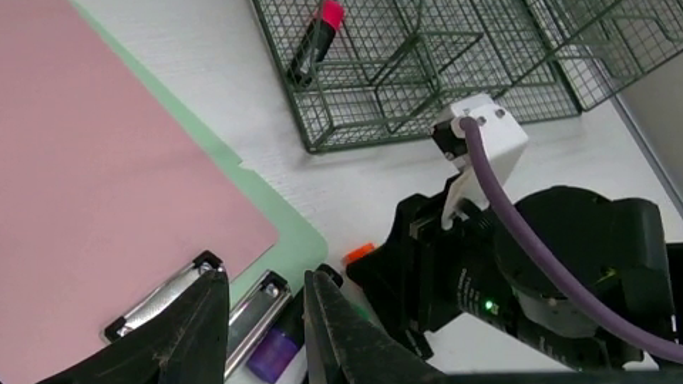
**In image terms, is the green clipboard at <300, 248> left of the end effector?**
No

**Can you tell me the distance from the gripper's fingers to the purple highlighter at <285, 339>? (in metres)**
About 0.265 metres

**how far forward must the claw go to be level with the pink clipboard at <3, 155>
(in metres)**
About 0.197 metres

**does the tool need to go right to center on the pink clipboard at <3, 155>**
No

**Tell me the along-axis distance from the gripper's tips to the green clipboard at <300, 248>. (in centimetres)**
About 18.7 centimetres

